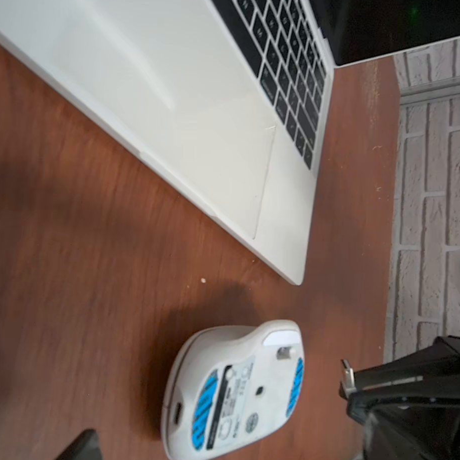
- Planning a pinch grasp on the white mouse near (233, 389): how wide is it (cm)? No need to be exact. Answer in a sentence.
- The width across the white mouse near (233, 389) works out to 6 centimeters.
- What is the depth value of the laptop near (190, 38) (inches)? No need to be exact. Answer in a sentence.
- Looking through the camera, the laptop near (190, 38) is about 6 inches away.
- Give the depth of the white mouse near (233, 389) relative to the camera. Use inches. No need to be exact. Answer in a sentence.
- The depth of the white mouse near (233, 389) is 6 inches.
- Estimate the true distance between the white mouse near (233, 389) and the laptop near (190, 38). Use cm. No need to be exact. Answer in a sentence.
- From the white mouse near (233, 389) to the laptop near (190, 38) it is 15 centimeters.
